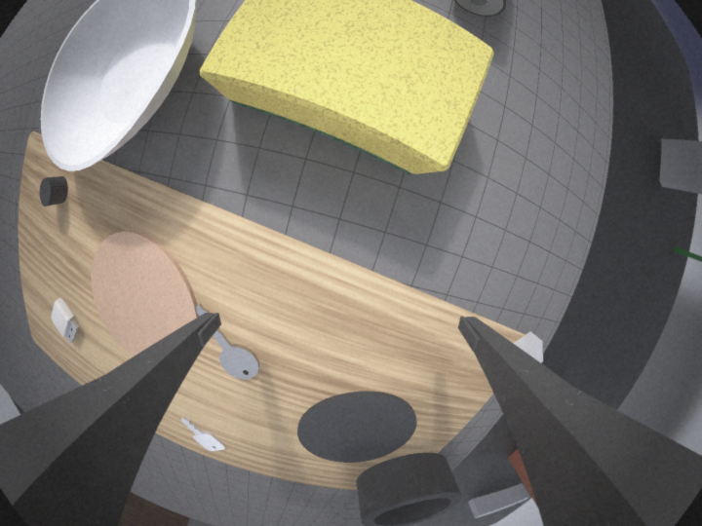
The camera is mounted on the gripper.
How far forward is the key seen at (204, 436), measured from the fingertips along where the gripper points?
=> 20 mm
How far is the coaster seen at (357, 426) displaced sideways from the gripper fingers?
=> Right by 10 mm
In which lateral direction, left or right, does the bowl seen at (127, 87) sit relative to the gripper?
A: right
B: left
=> B
How far must the end effector travel sideways and vertically to aim directly at the key seen at (204, 436)?
A: right by 120 mm; down by 138 mm
B: right by 120 mm; up by 138 mm
C: left by 120 mm; down by 138 mm
D: left by 120 mm; up by 138 mm
=> C
